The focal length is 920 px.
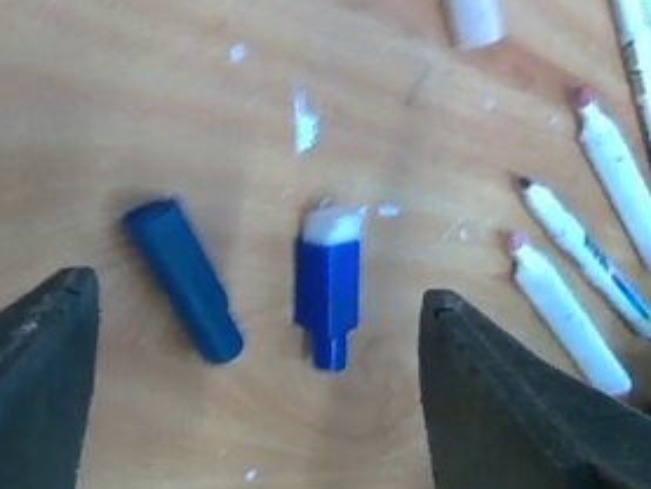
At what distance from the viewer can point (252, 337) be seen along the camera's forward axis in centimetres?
22.2

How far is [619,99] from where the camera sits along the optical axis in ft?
1.13

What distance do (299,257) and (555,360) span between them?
0.484 ft

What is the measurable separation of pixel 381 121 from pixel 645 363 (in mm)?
206

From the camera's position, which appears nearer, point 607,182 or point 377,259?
point 377,259

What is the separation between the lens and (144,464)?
20.4 cm

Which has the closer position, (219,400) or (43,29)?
(43,29)

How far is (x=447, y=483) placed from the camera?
122mm

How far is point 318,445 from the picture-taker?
0.25 m

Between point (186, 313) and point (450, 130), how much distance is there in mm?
108

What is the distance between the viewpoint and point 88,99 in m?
0.18

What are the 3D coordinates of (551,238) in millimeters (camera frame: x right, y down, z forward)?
(77, -2, 320)

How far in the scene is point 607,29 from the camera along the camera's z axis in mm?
330

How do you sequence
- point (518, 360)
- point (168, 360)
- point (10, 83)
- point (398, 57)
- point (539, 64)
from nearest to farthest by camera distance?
point (518, 360)
point (10, 83)
point (168, 360)
point (398, 57)
point (539, 64)

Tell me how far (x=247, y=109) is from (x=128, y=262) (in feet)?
0.15

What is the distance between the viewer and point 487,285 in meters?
0.30

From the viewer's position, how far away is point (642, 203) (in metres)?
0.35

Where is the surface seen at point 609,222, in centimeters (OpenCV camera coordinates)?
(10.6, -0.9, 35.3)

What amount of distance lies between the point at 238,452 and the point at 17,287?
3.03 inches

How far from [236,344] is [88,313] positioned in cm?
7.2

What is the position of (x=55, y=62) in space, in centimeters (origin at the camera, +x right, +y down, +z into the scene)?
(-5.2, -3.5, 17.0)

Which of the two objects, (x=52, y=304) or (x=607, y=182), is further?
(x=607, y=182)

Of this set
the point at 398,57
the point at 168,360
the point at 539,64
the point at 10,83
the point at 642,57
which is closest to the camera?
the point at 10,83
